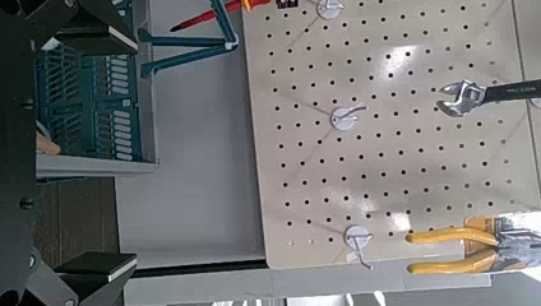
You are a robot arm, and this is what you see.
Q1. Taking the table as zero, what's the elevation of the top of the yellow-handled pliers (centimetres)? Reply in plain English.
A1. The top of the yellow-handled pliers is 12.5 cm above the table.

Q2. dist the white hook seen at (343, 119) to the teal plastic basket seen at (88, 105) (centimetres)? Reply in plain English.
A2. In the real scene, the white hook seen at (343, 119) and the teal plastic basket seen at (88, 105) are separated by 34.1 cm, point to point.

